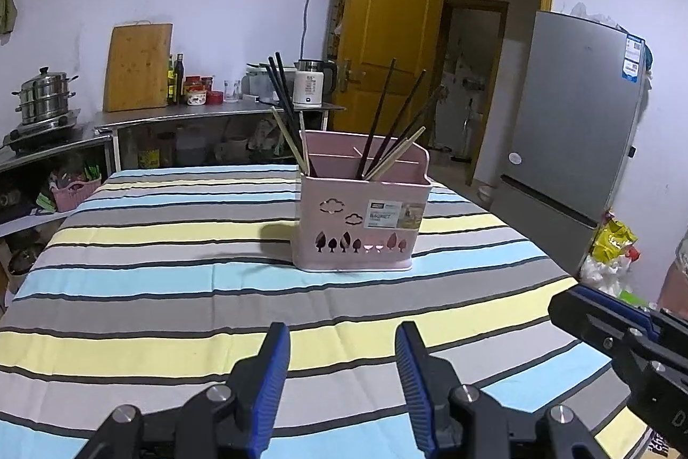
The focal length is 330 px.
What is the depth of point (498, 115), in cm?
273.1
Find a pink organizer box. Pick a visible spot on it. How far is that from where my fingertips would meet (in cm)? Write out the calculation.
Where the fingertips would meet: pixel (340, 331), depth ≈ 13.1 cm
Pink organizer box: pixel (352, 224), depth ≈ 35.3 cm
Forward = object depth - fingertip depth = 35.3 - 13.1 = 22.2 cm
Right of the fingertips ≈ 1.3 cm
Down from the fingertips ≈ -5.7 cm
Distance = sqrt(forward^2 + right^2 + down^2) = sqrt(22.2^2 + 1.3^2 + (-5.7)^2) = 23.0 cm
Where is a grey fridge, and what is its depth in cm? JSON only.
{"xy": [571, 150], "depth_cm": 98.9}
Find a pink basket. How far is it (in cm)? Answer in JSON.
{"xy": [72, 196], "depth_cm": 91.8}
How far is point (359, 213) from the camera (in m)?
0.347
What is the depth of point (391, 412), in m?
0.224
